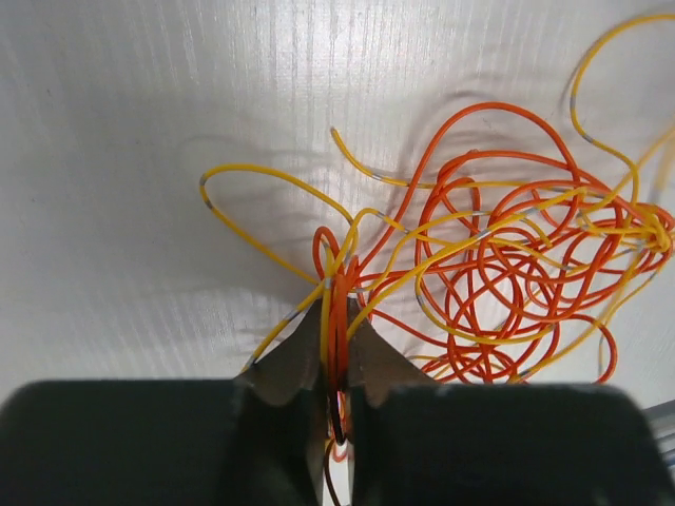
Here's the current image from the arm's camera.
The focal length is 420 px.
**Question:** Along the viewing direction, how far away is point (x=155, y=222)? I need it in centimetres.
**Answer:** Somewhere near 11.8 cm.

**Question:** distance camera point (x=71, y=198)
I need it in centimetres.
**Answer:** Its depth is about 10.9 cm.

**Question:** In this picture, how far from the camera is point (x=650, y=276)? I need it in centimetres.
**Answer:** Estimated at 19.6 cm.

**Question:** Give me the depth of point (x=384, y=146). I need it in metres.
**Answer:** It's about 0.124 m away.

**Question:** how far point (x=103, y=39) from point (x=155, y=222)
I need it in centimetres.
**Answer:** Around 4.7 cm, point to point.

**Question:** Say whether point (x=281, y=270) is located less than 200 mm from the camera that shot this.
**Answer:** Yes

